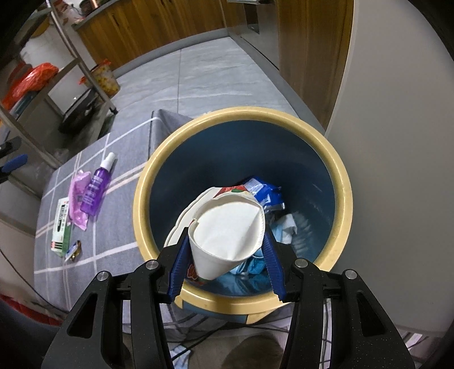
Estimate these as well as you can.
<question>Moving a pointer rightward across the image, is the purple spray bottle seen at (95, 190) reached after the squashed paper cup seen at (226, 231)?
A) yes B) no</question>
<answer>B) no</answer>
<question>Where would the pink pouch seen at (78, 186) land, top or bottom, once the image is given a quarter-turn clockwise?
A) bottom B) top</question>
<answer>B) top</answer>
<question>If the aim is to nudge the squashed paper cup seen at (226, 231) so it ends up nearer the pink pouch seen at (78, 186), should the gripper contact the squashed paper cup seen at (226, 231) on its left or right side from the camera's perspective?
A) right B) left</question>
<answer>A) right</answer>
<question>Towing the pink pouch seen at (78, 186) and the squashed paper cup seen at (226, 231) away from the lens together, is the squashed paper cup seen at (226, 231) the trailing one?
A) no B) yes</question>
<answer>B) yes</answer>
